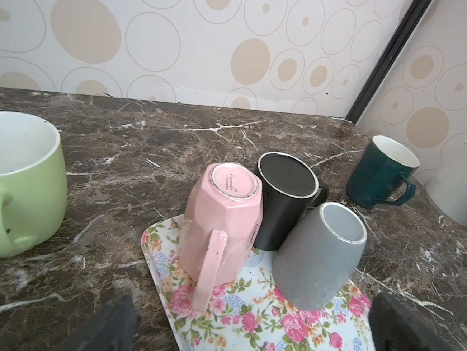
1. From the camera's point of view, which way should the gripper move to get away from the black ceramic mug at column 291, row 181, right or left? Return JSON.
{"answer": "left"}
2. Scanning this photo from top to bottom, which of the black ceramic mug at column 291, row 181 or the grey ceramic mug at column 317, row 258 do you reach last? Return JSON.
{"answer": "the grey ceramic mug"}
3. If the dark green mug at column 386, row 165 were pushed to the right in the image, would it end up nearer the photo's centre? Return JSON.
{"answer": "no"}
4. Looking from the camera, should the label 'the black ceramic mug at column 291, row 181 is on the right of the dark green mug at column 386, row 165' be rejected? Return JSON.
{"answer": "yes"}
